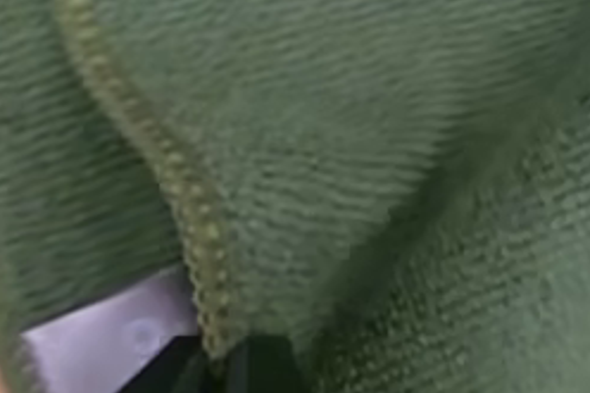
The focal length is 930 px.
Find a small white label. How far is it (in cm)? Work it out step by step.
Location: (113, 341)
Edge pixels: (39, 385), (194, 307)
Apparent span = √((194 - 39)² + (385 - 307)²) = 174 px
True span ≈ 2.5 cm
Distance = focal length · true span / apparent span = 930 · 2.5 / 174 = 13.4 cm
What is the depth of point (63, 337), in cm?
13.5
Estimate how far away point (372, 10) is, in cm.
15.8
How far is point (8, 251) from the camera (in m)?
0.134
